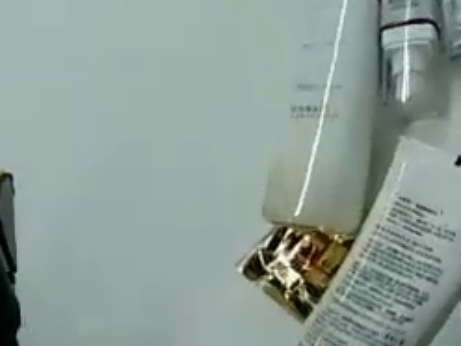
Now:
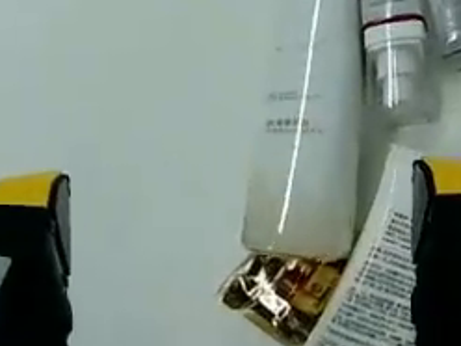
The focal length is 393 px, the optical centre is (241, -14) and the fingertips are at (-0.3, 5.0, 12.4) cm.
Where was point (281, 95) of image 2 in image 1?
[307, 86]
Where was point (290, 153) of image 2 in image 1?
[313, 138]
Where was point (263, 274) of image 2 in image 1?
[280, 248]
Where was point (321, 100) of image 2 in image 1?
[342, 92]
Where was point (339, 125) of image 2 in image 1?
[356, 115]
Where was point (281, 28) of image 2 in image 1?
[309, 28]
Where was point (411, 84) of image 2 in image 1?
[422, 82]
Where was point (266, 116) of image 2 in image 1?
[292, 103]
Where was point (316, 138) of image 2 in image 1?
[336, 126]
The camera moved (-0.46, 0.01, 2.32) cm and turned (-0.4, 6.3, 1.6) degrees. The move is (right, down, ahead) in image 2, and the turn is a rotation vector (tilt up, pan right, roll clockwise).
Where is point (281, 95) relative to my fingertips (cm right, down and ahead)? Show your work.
Same point in image 1: (307, 86)
Lens distortion: too large to triangulate
Estimated depth ≈ 15.0 cm
Right of the camera ≈ 1.6 cm
Down from the camera ≈ 4.3 cm
Offset = (right, down, depth) - fingertips = (1.6, 4.3, 15.0) - (-0.3, 5.0, 12.4) = (1.9, -0.7, 2.6) cm
Between the fingers? no
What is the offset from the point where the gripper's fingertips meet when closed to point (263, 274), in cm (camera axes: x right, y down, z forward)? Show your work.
Same point in image 1: (280, 248)
Lens distortion: too large to triangulate
Estimated depth ≈ 14.0 cm
Right of the camera ≈ 1.0 cm
Down from the camera ≈ 12.7 cm
Offset = (right, down, depth) - fingertips = (1.0, 12.7, 14.0) - (-0.3, 5.0, 12.4) = (1.3, 7.7, 1.6) cm
Between the fingers? no
